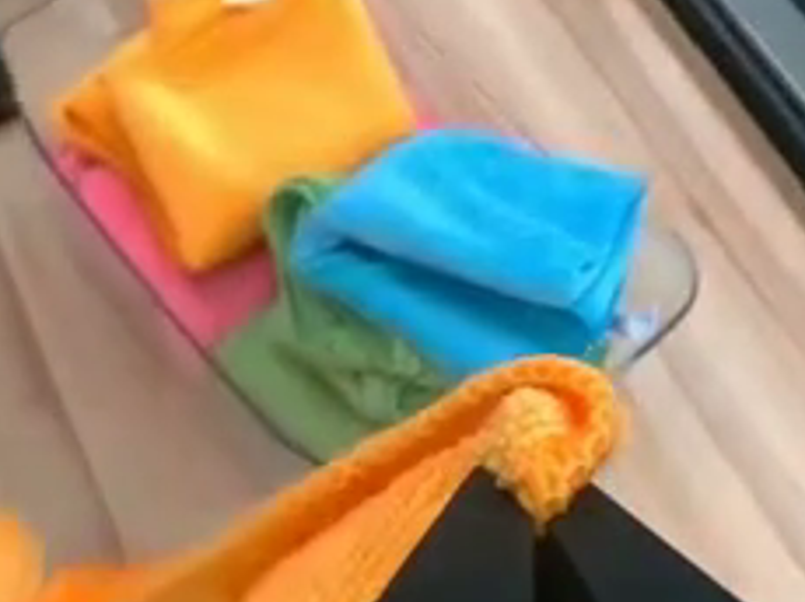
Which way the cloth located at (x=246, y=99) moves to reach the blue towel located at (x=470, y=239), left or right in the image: right.
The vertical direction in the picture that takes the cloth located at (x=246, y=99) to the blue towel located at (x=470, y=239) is down.
